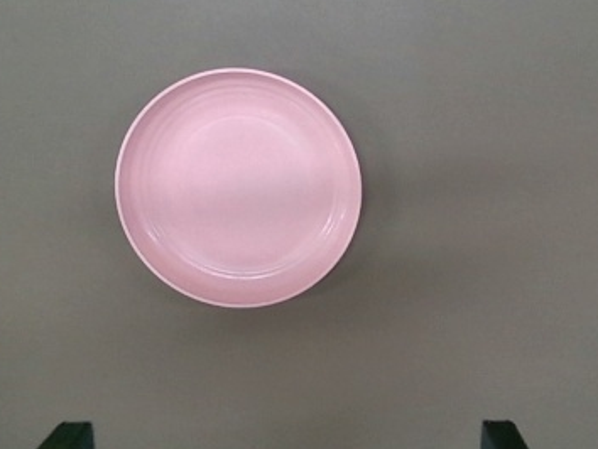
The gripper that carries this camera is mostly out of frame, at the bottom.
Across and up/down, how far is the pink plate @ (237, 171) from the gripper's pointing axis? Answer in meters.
0.069 m left, 0.042 m up
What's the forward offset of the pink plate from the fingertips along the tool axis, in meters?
0.388 m
